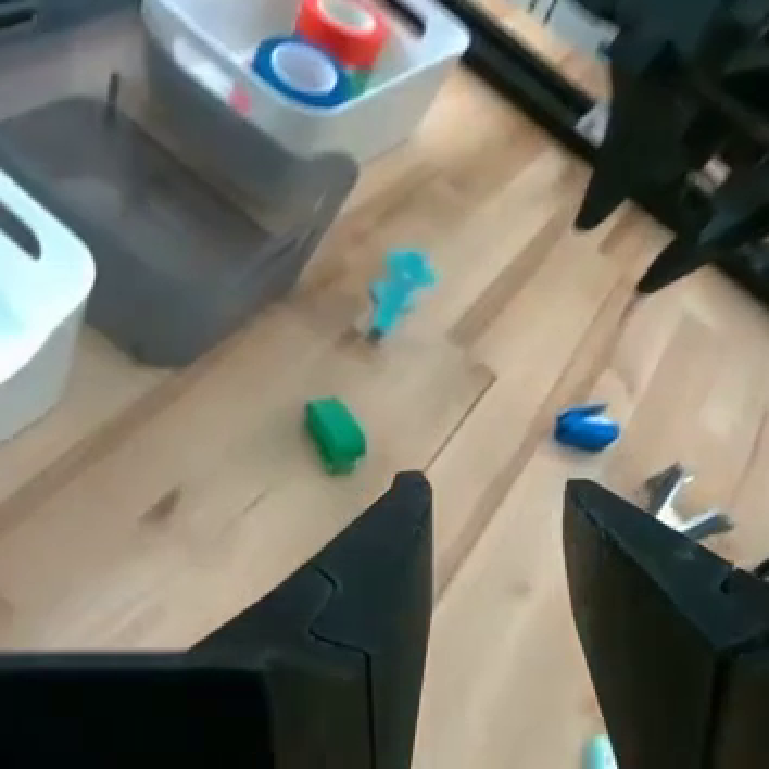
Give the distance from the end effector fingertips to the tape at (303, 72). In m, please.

That's about 0.419 metres.

